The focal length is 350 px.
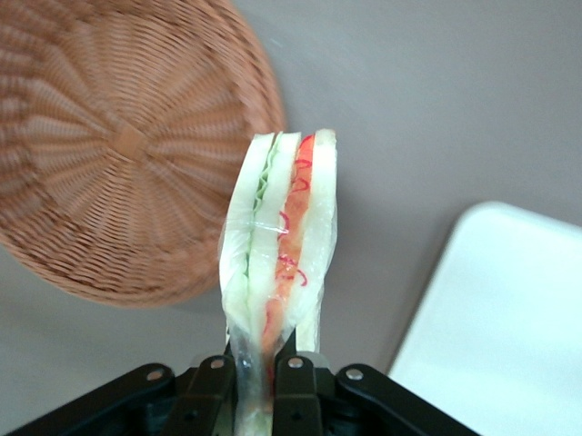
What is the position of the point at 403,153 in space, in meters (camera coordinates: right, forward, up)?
(0.101, 0.323, 0.063)

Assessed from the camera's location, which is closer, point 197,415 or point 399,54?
point 197,415

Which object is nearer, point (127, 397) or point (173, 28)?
point (127, 397)

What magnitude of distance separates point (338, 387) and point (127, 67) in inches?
12.60

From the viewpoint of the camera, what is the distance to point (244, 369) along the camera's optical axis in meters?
0.127

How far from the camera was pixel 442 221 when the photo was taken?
1.099 feet

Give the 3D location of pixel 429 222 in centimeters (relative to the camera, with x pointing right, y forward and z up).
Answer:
(13.0, 33.6, 0.1)

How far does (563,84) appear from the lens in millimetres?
298

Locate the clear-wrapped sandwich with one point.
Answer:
[281,235]

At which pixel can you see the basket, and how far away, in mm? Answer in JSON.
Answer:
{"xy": [118, 154], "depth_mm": 331}

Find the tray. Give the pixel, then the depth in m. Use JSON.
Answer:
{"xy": [508, 336], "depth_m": 0.358}

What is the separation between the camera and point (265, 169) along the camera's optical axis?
0.178 meters

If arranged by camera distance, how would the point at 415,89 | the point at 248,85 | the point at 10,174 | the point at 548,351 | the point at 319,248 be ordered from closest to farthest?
the point at 319,248
the point at 248,85
the point at 415,89
the point at 10,174
the point at 548,351

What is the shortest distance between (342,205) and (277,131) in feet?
0.351

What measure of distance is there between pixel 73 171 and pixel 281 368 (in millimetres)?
323

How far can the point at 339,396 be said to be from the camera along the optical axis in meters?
0.106

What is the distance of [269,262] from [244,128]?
0.198m

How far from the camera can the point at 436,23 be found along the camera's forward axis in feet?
0.967

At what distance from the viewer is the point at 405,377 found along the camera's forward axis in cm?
37.8

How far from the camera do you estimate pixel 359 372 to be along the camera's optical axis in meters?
0.109
